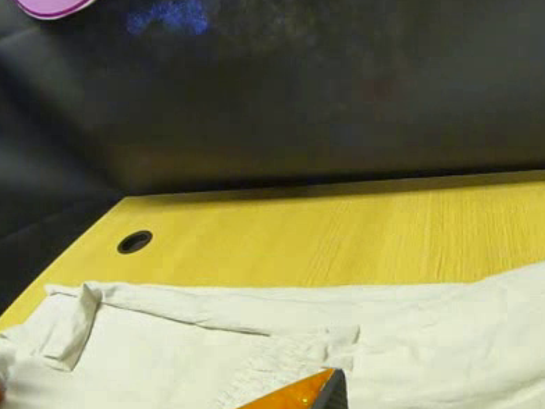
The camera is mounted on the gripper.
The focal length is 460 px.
Distance to pixel (x=199, y=252) exceeds distance to the trousers at (x=384, y=376) by how much?
The depth of pixel (x=199, y=252) exceeds that of the trousers at (x=384, y=376) by 251 millimetres.
If I'm looking through this camera, how far away is pixel (x=146, y=170)?
The z-distance from the camera to pixel (x=146, y=170) is 630 millimetres.
How far into the scene is pixel (x=398, y=241), counting from the camera?
The photo places pixel (x=398, y=241) at a depth of 446 millimetres.
what depth is pixel (x=356, y=189) at
Relative to the camera, pixel (x=356, y=189) sits at a depth of 563 millimetres.
Could you estimate how far pixel (x=114, y=351) is from the camera?
The camera's distance to pixel (x=114, y=351) comes out to 397 millimetres.
nearer the camera? pixel (x=167, y=219) or pixel (x=503, y=123)
The nearer to the camera, of pixel (x=167, y=219) and pixel (x=503, y=123), is pixel (x=503, y=123).
